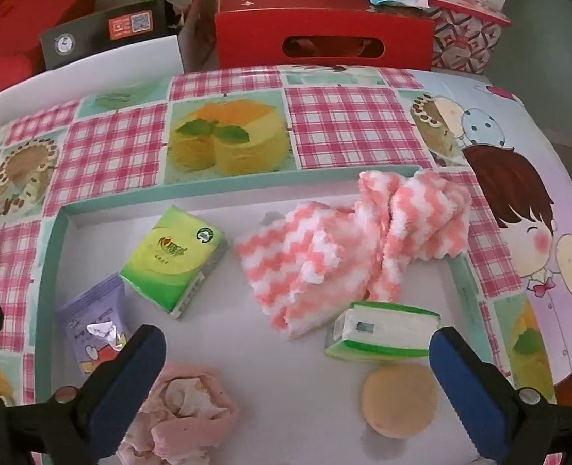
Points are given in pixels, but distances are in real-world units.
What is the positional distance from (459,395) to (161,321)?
180 millimetres

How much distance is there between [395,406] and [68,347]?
22.5 cm

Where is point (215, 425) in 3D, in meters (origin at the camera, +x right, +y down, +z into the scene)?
(-0.038, 0.101, 0.142)

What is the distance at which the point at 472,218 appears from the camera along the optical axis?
0.796 feet

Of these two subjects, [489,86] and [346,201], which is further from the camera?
[489,86]

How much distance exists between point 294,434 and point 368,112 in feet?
0.94

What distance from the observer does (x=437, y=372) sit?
0.10 m

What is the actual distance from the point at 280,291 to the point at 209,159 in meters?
0.13

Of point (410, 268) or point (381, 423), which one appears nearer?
point (381, 423)

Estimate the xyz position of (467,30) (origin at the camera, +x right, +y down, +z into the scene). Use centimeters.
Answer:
(32.5, -36.7, 41.7)

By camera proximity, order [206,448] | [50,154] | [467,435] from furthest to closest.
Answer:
[50,154]
[467,435]
[206,448]

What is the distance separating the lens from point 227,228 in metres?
0.23

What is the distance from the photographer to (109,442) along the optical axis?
2.44 inches

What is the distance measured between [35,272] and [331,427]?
0.856 ft

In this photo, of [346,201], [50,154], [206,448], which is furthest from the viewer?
[50,154]

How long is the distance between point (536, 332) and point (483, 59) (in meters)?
0.55

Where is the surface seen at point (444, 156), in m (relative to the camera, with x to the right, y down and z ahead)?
(0.153, -0.074, 0.275)

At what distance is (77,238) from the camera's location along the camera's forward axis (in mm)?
221

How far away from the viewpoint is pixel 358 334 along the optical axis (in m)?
0.13

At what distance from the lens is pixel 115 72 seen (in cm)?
33.1

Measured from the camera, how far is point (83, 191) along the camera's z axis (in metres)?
0.25

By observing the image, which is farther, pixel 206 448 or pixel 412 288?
pixel 412 288

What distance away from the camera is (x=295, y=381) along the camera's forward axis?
0.587ft
